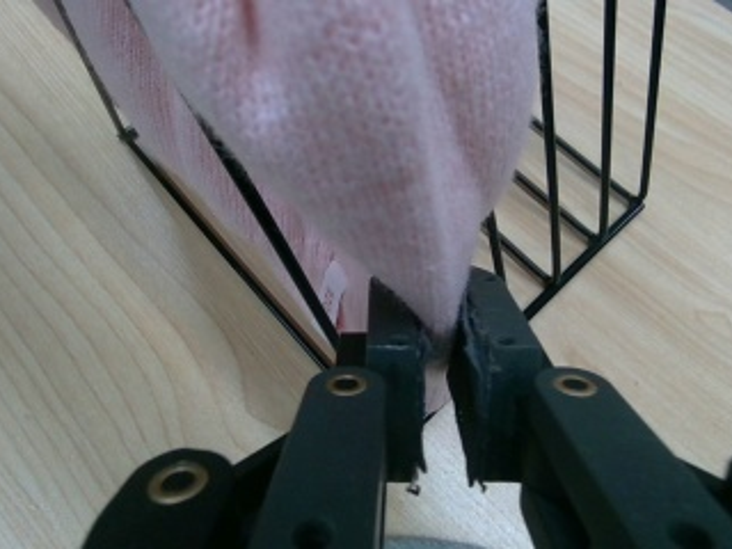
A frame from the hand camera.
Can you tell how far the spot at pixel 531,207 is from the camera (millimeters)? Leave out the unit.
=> 227
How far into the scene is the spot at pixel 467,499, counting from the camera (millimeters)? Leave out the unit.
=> 176
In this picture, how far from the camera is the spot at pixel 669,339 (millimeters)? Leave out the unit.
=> 200
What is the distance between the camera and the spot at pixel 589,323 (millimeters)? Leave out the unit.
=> 203
